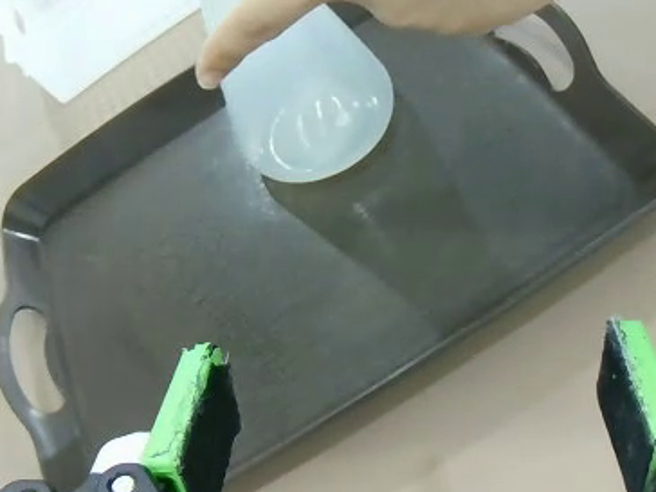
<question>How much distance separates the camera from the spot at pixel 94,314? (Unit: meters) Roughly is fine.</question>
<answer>around 0.41 m</answer>
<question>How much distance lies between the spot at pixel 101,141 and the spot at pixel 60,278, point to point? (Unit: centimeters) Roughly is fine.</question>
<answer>around 10 cm</answer>
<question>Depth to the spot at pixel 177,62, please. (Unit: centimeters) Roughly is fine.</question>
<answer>around 52 cm</answer>
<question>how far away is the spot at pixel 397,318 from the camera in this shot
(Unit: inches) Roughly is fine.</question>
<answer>around 13 in</answer>
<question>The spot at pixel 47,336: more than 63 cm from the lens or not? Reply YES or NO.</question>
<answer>NO</answer>
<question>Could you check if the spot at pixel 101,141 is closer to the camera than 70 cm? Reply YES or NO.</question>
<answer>YES</answer>
